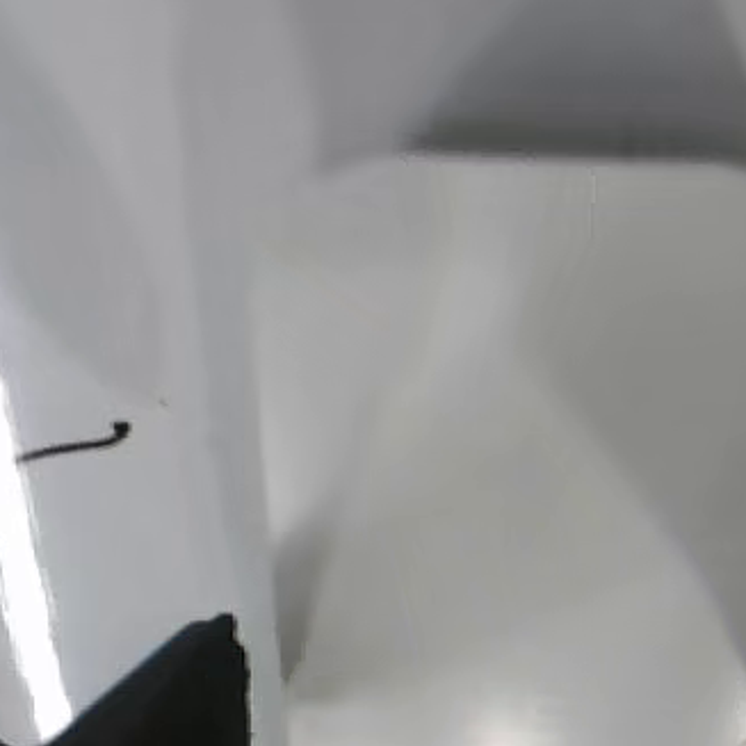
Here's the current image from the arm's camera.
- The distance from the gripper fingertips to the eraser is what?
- Roughly 0.6 in
